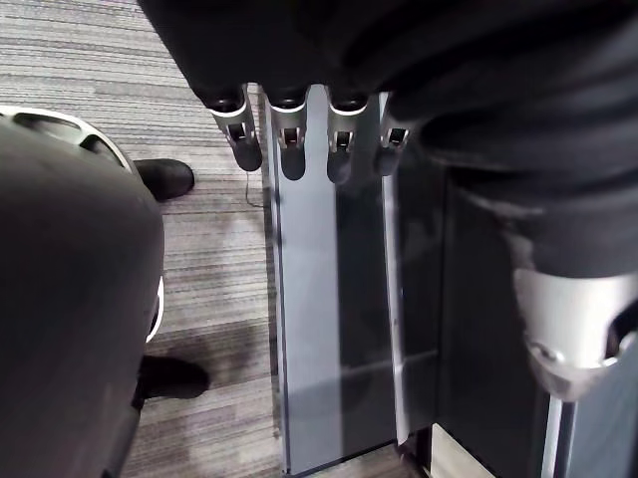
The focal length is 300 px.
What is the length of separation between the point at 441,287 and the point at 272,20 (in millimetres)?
580

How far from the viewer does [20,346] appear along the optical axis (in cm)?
6.9

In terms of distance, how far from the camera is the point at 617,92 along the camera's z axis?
0.163ft

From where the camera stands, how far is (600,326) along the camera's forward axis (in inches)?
3.15

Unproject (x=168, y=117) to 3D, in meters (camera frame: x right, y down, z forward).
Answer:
(-0.278, -0.230, 0.532)

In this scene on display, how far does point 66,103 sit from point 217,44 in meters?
0.60

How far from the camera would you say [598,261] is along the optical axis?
7.1 centimetres

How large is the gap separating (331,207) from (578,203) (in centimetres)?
44.1

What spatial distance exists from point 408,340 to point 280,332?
24.1 centimetres

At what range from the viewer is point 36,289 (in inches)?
2.97

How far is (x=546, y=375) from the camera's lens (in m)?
0.10

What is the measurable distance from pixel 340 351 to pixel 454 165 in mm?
480

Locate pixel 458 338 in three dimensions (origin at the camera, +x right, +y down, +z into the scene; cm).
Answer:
(23.5, 16.2, 54.6)

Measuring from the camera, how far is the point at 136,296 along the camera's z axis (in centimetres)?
12.8

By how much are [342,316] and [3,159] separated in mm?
468

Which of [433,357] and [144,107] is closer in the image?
[144,107]

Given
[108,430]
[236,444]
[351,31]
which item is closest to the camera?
[351,31]

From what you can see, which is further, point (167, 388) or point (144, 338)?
point (167, 388)

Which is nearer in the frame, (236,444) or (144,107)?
(144,107)

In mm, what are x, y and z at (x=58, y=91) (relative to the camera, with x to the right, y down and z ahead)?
(-427, -249, 477)

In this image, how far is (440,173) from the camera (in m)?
0.56

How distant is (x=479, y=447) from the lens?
1.683ft

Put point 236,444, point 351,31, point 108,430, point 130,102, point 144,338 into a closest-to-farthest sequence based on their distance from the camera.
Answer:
point 351,31 < point 108,430 < point 144,338 < point 130,102 < point 236,444
